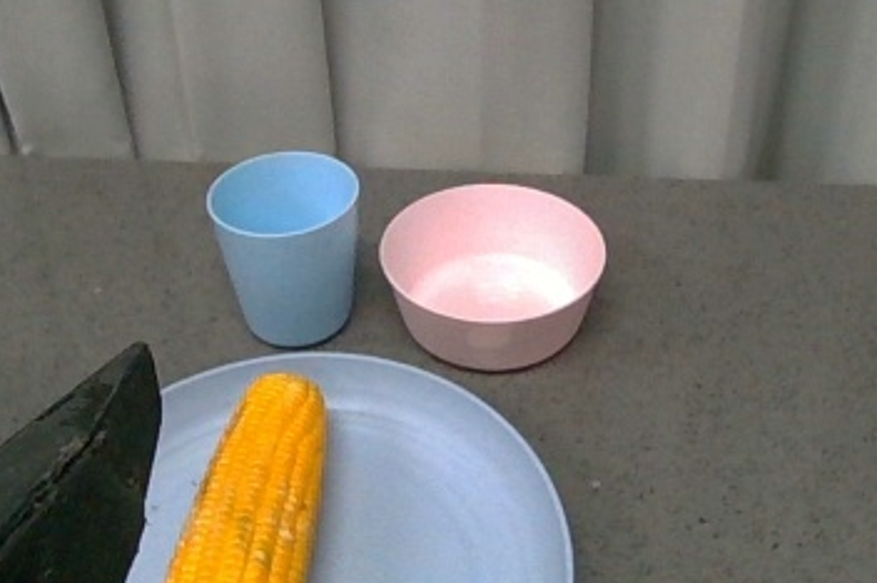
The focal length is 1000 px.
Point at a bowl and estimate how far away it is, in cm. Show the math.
Location: (494, 265)
Opposite edges: (387, 277), (599, 277)
Apparent size = 599 - 387 = 212 px
True size ≈ 11.3 cm
Distance from the camera = focal length * true size / apparent size = 1000 * 11.3 / 212 = 53.3 cm
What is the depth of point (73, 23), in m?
0.639
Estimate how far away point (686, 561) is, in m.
0.414
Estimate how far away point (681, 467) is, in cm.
45.9
